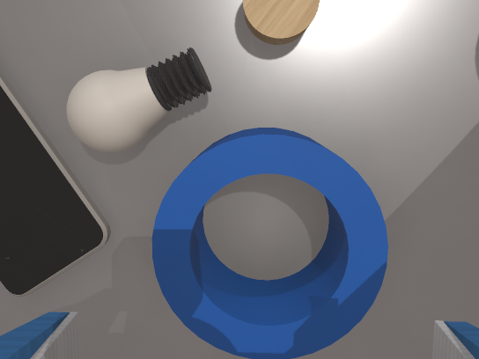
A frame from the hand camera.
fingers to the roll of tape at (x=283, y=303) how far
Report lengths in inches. 4.2in
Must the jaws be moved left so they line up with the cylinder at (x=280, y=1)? No
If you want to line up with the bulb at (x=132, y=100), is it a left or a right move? Left
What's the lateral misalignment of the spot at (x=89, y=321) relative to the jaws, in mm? Left by 104mm
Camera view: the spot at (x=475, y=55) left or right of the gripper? Right
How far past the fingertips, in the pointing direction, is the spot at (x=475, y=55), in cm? 12.5cm
